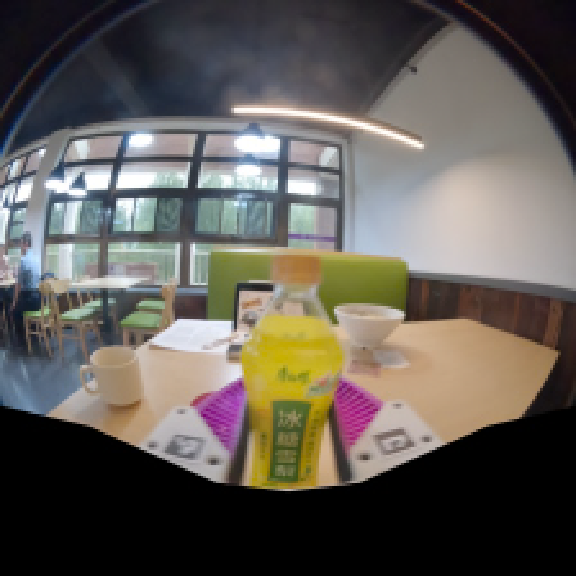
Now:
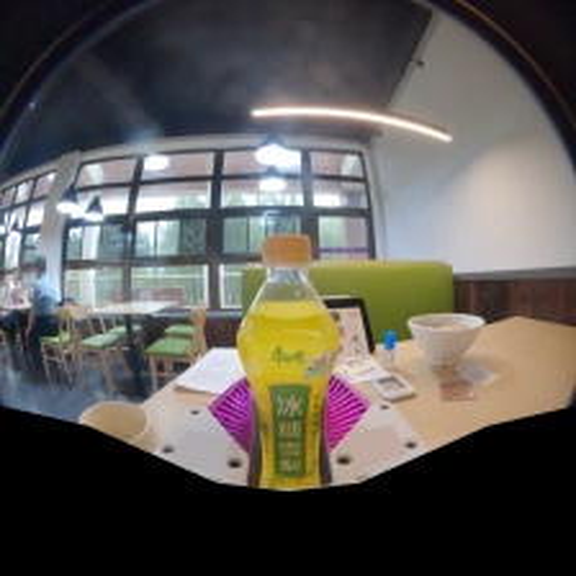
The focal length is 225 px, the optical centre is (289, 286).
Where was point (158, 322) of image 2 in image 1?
[130, 296]
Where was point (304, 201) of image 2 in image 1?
[278, 187]
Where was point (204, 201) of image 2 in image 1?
[182, 180]
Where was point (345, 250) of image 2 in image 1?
[313, 238]
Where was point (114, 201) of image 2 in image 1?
[97, 177]
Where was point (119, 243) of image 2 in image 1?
[98, 217]
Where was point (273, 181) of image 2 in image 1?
[250, 167]
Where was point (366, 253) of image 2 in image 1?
[333, 242]
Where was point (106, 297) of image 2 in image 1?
[83, 270]
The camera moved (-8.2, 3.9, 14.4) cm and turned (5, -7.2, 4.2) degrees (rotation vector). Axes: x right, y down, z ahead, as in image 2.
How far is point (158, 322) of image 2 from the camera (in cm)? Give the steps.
Match in image 1: (130, 296)
Lens distortion: too large to triangulate
Depth by eye: about 259.1 cm
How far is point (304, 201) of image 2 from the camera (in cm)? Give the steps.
Match in image 1: (278, 187)
Lens distortion: too large to triangulate
Depth by eye: about 312.1 cm
